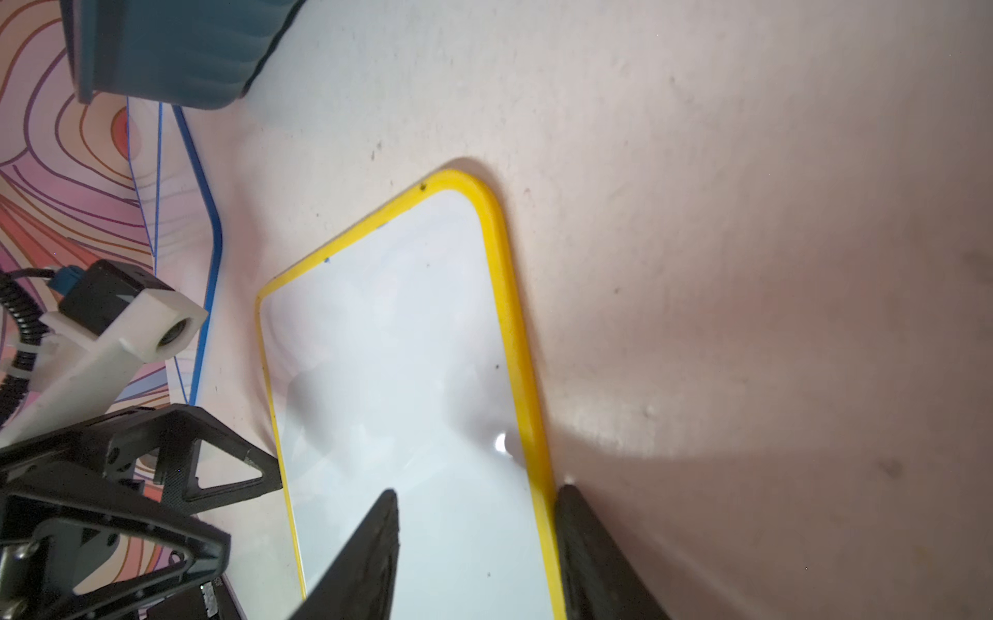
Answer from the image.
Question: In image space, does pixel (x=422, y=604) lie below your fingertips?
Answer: Yes.

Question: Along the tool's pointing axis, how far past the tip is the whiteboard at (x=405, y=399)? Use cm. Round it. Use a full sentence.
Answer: Ignoring sideways offset, the whiteboard at (x=405, y=399) is ahead of the fingertips along the approach axis by 5 centimetres.

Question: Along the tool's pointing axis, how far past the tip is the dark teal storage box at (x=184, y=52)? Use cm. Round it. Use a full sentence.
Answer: Ignoring sideways offset, the dark teal storage box at (x=184, y=52) is ahead of the fingertips along the approach axis by 12 centimetres.

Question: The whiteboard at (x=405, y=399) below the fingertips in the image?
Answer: No.

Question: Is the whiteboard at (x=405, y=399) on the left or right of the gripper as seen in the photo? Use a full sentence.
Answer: With respect to the fingers, the whiteboard at (x=405, y=399) is located on the left.

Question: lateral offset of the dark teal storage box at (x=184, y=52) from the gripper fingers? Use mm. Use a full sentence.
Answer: To be in line with the dark teal storage box at (x=184, y=52), the fingertips should slide 134 millimetres left.

